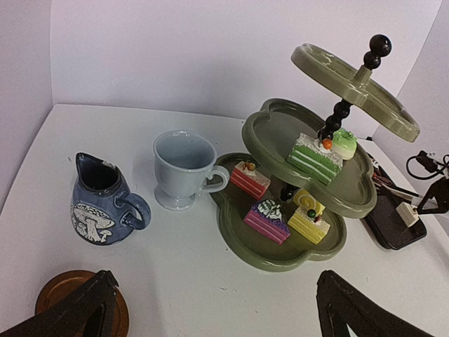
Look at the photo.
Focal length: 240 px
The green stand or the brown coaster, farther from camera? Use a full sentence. Out of the green stand and the brown coaster, the one further from the camera is the green stand.
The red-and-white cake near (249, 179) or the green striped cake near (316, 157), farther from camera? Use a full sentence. Out of the red-and-white cake near (249, 179) and the green striped cake near (316, 157), the one further from the camera is the red-and-white cake.
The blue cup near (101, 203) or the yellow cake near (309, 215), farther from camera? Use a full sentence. Out of the blue cup near (101, 203) and the yellow cake near (309, 215), the one further from the camera is the yellow cake.
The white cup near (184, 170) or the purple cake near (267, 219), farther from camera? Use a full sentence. Out of the white cup near (184, 170) and the purple cake near (267, 219), the one further from the camera is the purple cake.
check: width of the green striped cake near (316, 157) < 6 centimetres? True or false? true
